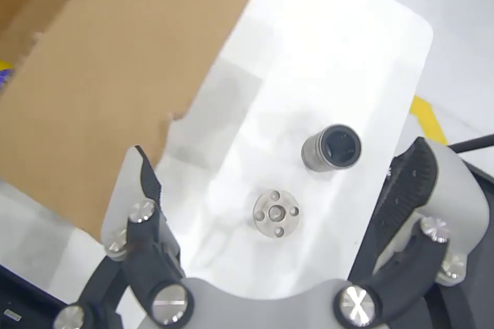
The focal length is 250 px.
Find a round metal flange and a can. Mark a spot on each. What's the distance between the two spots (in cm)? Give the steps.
Round metal flange: at (277, 213), depth ≈ 29.6 cm
Can: at (332, 149), depth ≈ 27.8 cm
Offset across the image ≈ 10.0 cm
Depth offset = 29.6 - 27.8 = 1.8 cm
Distance = √(offset across the image² + depth offset²) = √(10.0² + 1.8²) = 10.2 cm
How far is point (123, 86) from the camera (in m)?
0.146
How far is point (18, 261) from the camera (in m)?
0.256
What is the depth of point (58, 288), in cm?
25.9
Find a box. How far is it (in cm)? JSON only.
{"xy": [111, 0], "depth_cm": 16.1}
